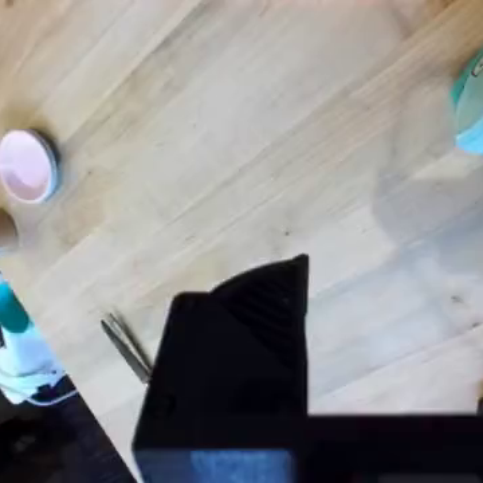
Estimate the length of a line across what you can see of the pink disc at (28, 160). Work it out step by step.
Actual span ≈ 8.3 cm
Opposite edges: (28, 129), (28, 203)
Span in pixels = 203 − 129 = 74 px
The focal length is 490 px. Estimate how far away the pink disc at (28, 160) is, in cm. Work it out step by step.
Distance from the camera = focal length × actual span ÷ span in pixels = 490 × 8.3 ÷ 74 = 55.0 cm
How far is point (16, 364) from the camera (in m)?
0.816
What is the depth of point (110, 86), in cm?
49.7
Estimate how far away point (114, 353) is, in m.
0.567
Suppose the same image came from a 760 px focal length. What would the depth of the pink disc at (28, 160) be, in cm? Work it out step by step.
Distance from the camera = focal length × actual span ÷ span in pixels = 760 × 8.3 ÷ 74 = 85.2 cm
